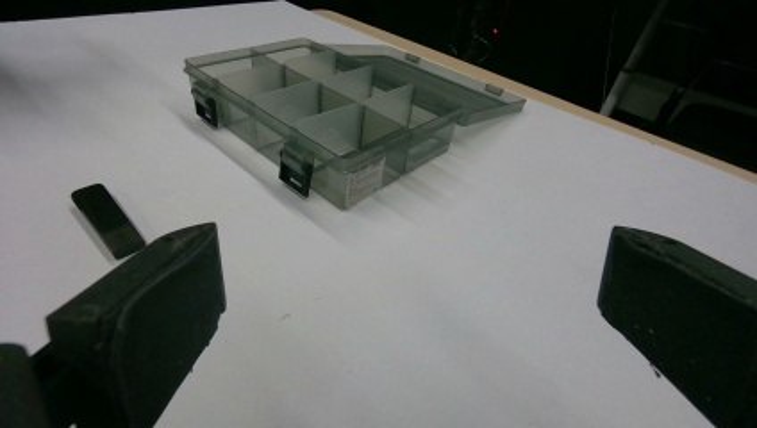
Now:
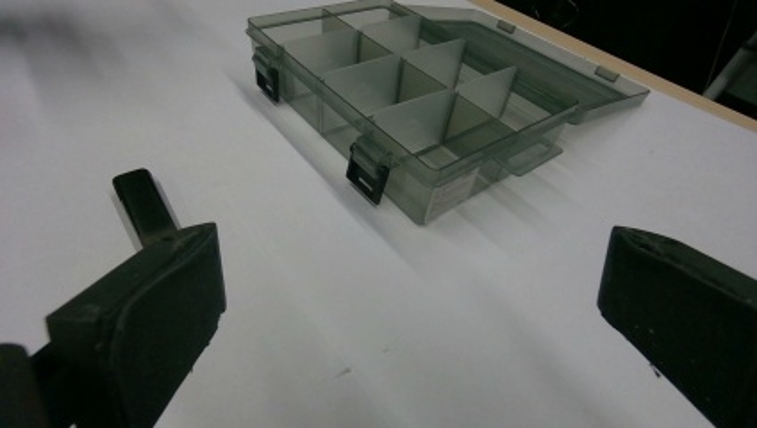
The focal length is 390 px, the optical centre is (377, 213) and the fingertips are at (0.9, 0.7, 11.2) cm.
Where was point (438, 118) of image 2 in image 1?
[352, 127]
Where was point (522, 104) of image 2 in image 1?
[422, 114]
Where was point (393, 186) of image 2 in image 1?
[320, 183]
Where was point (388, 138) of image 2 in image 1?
[308, 140]
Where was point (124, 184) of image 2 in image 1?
[82, 197]
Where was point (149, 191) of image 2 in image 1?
[108, 202]
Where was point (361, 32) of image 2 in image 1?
[285, 66]
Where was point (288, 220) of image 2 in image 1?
[231, 215]
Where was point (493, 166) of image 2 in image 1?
[398, 159]
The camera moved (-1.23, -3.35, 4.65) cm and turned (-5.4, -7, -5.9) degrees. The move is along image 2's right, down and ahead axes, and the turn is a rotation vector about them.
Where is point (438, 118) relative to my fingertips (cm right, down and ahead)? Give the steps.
In image 1: (352, 127)
Lens distortion: small
Corrected for the turn = (352, 127) rotated by (5.4, 7, 5.9) degrees = (411, 88)
Parallax in y = 88 - 118 = -30 px
Pixels from centre = 88 - 213 = -125 px
Depth = (focal length * move down - pixels from centre * move ahead) / parallax = (390 * (-3.35) - (-125) * 4.65) / (-30) = (-1306.5 - (-581.25)) / (-30) = -725.25 / (-30) = 24.2 cm
Right of the camera = (x - centre x) * depth / focal length = (438 - 377) * 24.2 / 390 = 3.8 cm
Down from the camera = (y - centre y) * depth / focal length = (118 - 213) * 24.2 / 390 = -5.9 cm
From the fingertips = (right, down, depth) - fingertips = (3.8, -5.9, 24.2) - (0.9, 0.7, 11.2) = (2.9, -6.6, 13.0) cm
Is that point where the fingertips would close? no
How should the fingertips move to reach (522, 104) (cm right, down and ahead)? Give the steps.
In image 1: (422, 114)
Lens distortion: small
Corrected for the turn = (422, 114) rotated by (5.4, 7, 5.9) degrees = (486, 79)
Parallax in x = 486 - 522 = -36 px
Pixels from centre = 486 - 377 = 109 px
Depth = (focal length * move right - pixels from centre * move ahead) / parallax = (390 * (-1.23) - 109 * 4.65) / (-36) = (-479.7 - 506.85) / (-36) = -986.55 / (-36) = 27.4 cm
Right of the camera = (x - centre x) * depth / focal length = (522 - 377) * 27.4 / 390 = 10.2 cm
Down from the camera = (y - centre y) * depth / focal length = (104 - 213) * 27.4 / 390 = -7.7 cm
From the fingertips = (right, down, depth) - fingertips = (10.2, -7.7, 27.4) - (0.9, 0.7, 11.2) = (9.3, -8.4, 16.2) cm
Is that point where the fingertips would close? no
